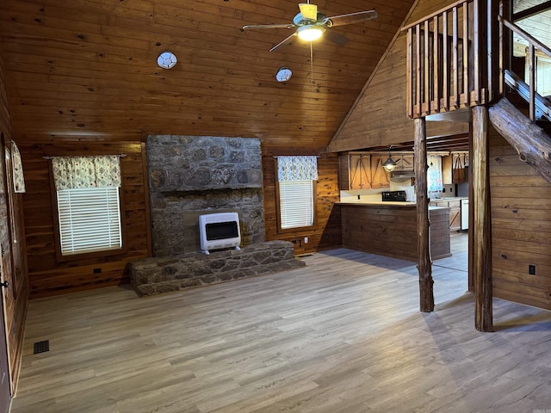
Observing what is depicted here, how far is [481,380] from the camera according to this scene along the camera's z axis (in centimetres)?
283

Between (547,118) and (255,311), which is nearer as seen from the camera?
(547,118)

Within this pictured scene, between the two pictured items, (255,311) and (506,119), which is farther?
(255,311)

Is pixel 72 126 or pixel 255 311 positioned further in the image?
pixel 72 126

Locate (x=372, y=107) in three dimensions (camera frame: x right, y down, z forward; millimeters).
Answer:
(1807, -1855, 6922)

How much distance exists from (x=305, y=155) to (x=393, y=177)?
2846mm

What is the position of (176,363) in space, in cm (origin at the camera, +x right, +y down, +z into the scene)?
(-90, 143, 337)

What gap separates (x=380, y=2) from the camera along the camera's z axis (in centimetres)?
564

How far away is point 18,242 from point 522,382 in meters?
5.92

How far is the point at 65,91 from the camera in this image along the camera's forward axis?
505 centimetres

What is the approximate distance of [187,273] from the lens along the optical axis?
5.98 m

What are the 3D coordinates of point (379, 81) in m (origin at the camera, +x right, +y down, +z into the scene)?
(1.88, -2.28, 6.74)

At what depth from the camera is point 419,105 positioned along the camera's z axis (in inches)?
168

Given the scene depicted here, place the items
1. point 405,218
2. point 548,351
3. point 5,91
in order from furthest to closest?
point 405,218 > point 5,91 > point 548,351

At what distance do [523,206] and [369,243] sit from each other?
3750mm

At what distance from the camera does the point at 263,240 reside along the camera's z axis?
7555 millimetres

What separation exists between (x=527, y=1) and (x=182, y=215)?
672 cm

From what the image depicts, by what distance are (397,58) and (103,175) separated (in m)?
5.28

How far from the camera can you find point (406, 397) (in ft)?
8.75

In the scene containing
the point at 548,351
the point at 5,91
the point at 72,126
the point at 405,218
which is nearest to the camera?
the point at 548,351

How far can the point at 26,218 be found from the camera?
5.64 m

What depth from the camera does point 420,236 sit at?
4395 millimetres

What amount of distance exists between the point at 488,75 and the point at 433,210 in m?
3.59
